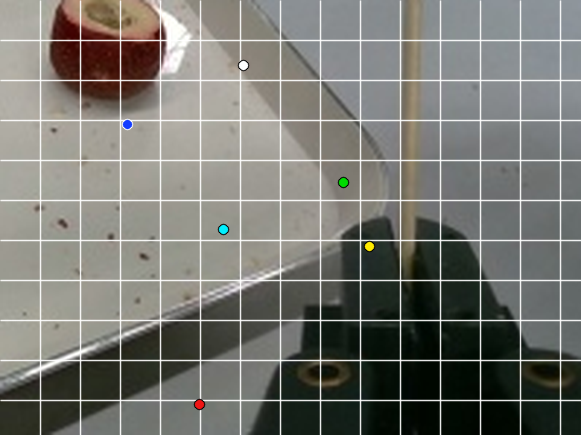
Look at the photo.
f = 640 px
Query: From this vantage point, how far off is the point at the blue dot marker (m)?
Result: 0.178 m
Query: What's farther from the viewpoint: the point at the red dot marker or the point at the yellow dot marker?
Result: the point at the red dot marker
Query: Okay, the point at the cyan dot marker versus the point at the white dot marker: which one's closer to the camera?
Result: the point at the cyan dot marker
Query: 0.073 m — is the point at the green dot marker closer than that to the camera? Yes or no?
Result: no
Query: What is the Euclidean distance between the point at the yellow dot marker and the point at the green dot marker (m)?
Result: 0.089 m
